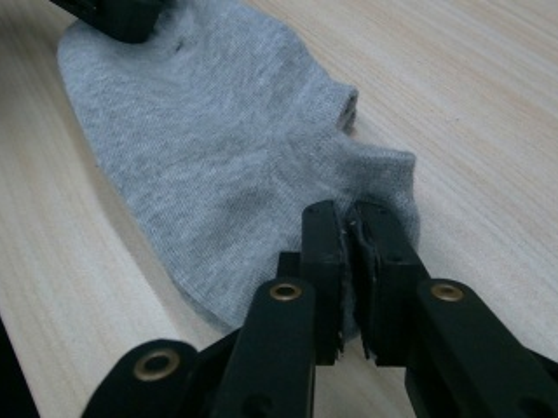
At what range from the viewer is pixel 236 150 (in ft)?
0.399

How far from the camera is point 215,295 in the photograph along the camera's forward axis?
96 millimetres

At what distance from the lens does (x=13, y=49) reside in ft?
0.618

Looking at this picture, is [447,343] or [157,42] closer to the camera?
[447,343]

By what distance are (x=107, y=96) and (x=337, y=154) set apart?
8.5cm

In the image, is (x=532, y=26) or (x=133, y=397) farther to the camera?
(x=532, y=26)

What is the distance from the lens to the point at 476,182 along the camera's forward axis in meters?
0.122

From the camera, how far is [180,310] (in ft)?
0.356

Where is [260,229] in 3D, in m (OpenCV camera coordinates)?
(-0.005, 0.005, 0.104)

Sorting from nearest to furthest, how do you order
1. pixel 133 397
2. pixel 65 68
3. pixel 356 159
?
pixel 133 397, pixel 356 159, pixel 65 68

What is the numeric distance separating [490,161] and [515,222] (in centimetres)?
2.3

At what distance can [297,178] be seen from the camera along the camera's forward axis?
10.8 cm

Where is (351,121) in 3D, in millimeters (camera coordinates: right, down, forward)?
(25, -31, 131)

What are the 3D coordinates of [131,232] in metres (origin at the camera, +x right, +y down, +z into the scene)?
(-0.049, 0.008, 0.132)

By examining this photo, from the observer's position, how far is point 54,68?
0.586 feet

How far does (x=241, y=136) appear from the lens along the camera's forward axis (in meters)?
0.126

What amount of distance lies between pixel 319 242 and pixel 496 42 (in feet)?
0.420

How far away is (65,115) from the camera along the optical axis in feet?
0.540

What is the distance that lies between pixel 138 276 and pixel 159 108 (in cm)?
5.8

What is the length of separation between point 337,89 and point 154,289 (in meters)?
0.087

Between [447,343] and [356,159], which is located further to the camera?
[356,159]

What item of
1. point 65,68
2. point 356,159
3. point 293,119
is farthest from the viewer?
point 65,68

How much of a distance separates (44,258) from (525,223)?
16.0cm
